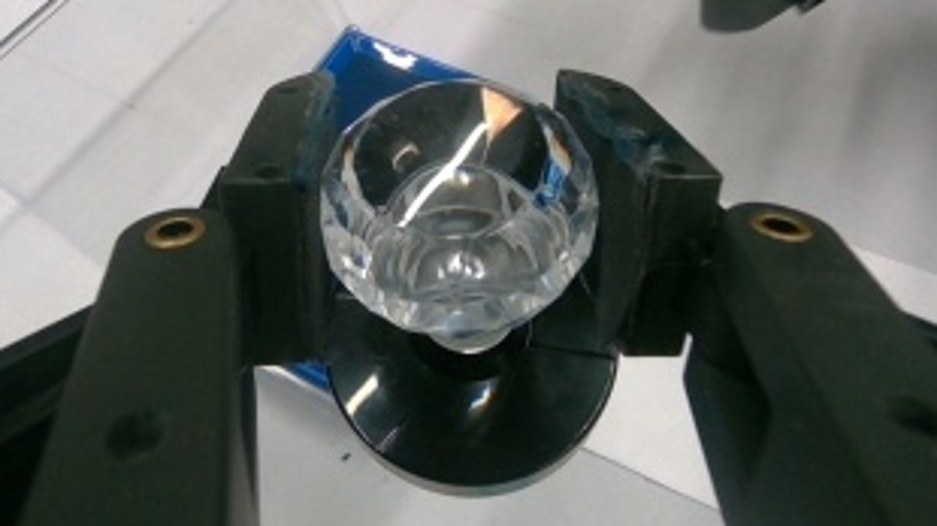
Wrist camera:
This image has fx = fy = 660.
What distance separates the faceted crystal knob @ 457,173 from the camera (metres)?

0.098

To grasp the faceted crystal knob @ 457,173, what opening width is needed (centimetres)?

3.9

